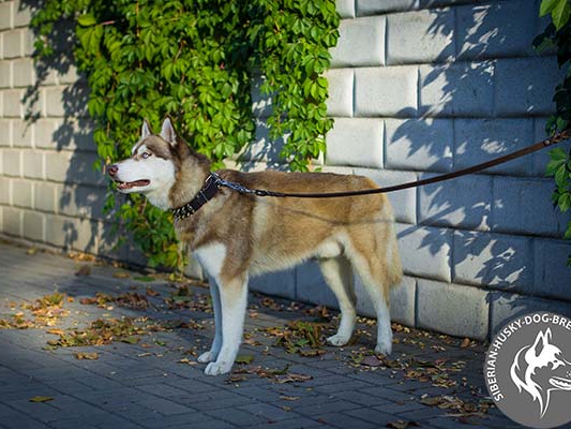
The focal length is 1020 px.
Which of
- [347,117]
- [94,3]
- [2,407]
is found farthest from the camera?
[94,3]

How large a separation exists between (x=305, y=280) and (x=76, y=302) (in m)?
1.97

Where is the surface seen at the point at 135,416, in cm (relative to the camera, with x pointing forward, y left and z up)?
(525, 77, -104)

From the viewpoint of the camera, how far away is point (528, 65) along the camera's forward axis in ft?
21.9

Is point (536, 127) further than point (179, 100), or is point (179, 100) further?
point (179, 100)

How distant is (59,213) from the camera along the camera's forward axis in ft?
39.1

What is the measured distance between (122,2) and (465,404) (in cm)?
582

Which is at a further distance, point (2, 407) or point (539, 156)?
point (539, 156)

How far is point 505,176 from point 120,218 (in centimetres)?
499

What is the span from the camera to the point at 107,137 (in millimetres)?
10170

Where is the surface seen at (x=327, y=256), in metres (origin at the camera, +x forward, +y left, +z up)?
(6.99, -0.29, -0.29)

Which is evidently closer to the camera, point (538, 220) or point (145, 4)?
point (538, 220)

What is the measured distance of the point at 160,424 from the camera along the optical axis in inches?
201

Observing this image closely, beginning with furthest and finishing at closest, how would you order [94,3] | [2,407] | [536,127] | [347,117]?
[94,3] → [347,117] → [536,127] → [2,407]

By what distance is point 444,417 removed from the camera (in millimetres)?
5235

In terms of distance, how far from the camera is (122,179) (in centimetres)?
629

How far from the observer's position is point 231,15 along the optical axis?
884 centimetres

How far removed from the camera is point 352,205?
6807mm

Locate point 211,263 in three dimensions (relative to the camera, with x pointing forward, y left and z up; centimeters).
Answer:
(633, 46, -30)

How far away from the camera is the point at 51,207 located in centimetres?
1206

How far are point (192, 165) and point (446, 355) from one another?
2.11 meters

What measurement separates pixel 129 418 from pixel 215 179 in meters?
1.83

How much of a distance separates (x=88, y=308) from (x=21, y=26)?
542 cm
